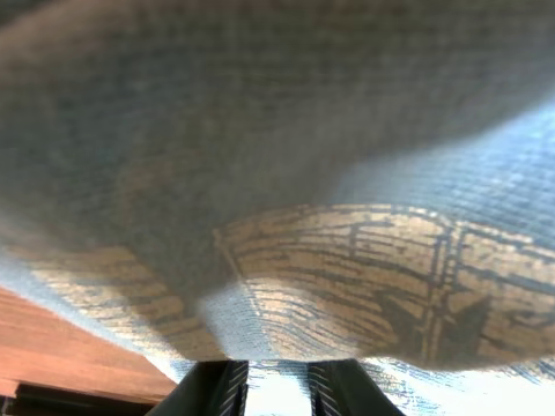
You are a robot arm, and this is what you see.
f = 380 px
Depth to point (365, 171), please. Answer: 2.6 in.
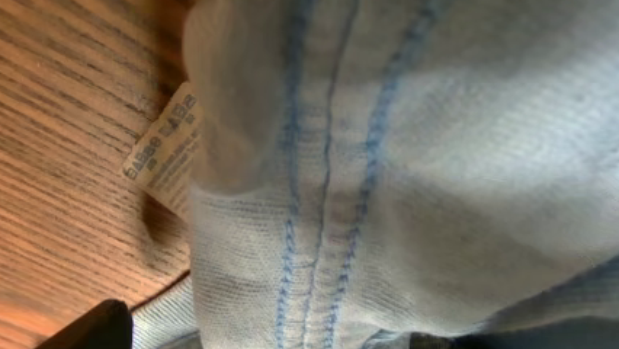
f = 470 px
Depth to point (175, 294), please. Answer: 4.1 in.
